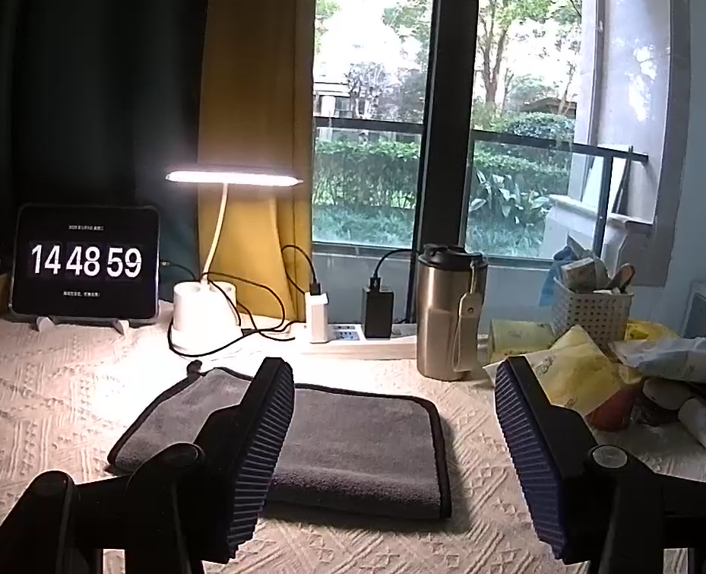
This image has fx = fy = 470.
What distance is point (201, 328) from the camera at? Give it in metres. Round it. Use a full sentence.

Seen from the camera, point (201, 328) lies at a depth of 0.65 metres.

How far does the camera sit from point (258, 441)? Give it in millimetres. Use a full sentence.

Point (258, 441) lies at roughly 97 millimetres from the camera.

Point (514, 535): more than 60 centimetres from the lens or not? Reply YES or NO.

NO.

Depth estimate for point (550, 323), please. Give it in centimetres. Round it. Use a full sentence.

The distance between the lens and point (550, 323) is 66 centimetres.

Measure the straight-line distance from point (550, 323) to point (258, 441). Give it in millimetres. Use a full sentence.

The distance of point (550, 323) from point (258, 441) is about 649 millimetres.

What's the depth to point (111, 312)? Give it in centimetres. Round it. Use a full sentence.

From the viewpoint of this photo, point (111, 312) is 65 centimetres away.

